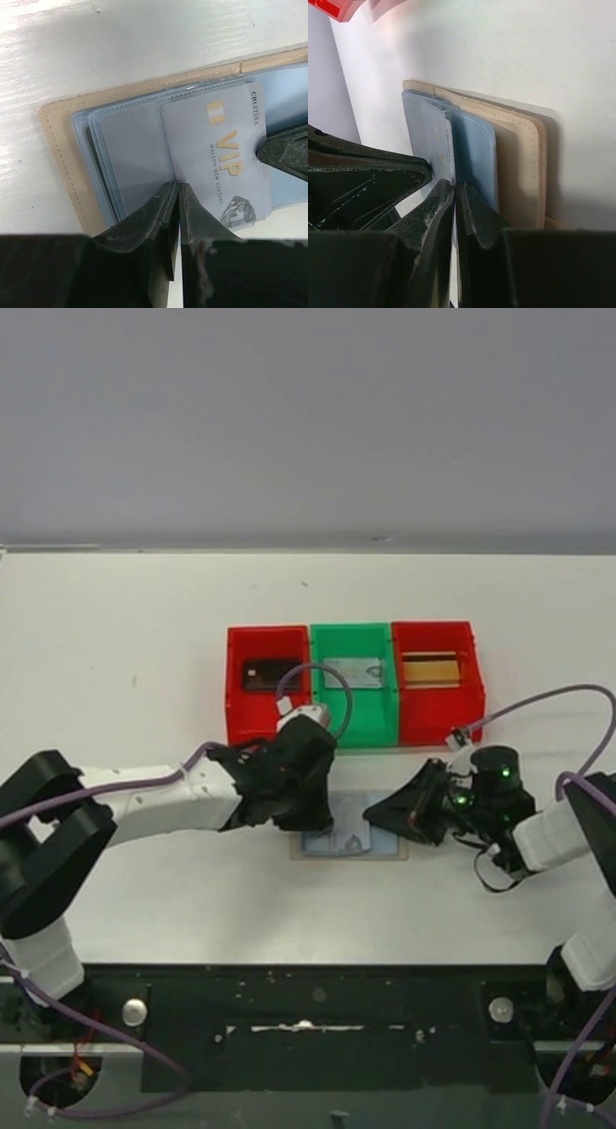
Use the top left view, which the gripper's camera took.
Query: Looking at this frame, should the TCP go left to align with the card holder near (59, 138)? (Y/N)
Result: Y
